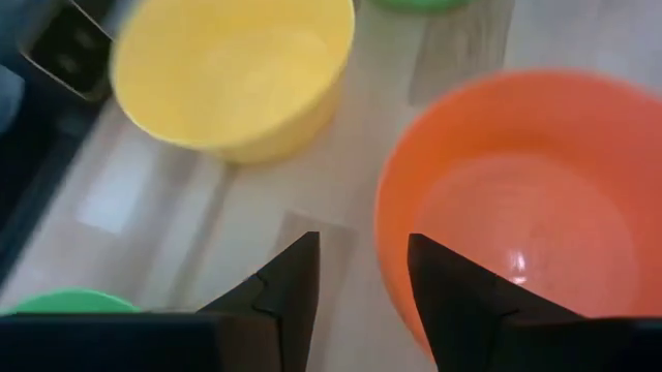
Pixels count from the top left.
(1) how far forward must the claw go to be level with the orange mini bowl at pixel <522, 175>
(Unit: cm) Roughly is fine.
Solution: 5 cm
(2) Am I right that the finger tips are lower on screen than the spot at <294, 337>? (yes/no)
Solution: No
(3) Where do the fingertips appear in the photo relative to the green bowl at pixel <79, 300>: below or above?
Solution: Above
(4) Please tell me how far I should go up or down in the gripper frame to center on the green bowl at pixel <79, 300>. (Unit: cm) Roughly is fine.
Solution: 3 cm down
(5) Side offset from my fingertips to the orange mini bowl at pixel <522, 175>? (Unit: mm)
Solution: 77 mm to the right
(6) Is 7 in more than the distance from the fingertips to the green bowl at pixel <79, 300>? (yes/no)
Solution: Yes
